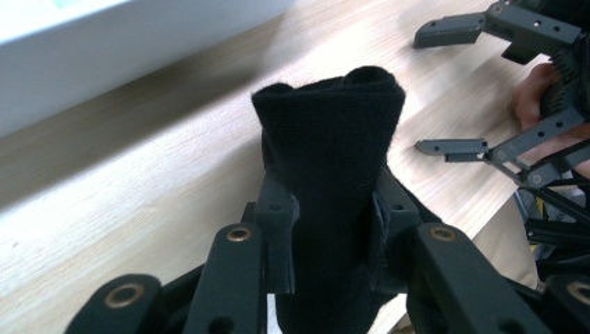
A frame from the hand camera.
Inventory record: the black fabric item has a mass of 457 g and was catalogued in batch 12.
- What's the z-distance of the spot at pixel (x=553, y=17) from the camera?
- Around 19.0 centimeters.
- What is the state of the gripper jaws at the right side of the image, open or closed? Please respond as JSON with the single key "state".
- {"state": "open"}
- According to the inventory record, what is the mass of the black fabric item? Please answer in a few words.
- 457 g
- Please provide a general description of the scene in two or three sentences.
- A dark gripper in the foreground holds a piece of black fabric above a light wood-grained surface. A second gripper, with a hand partly visible beside it, appears at the right, and part of a white object is visible at the upper left.
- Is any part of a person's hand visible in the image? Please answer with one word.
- Yes
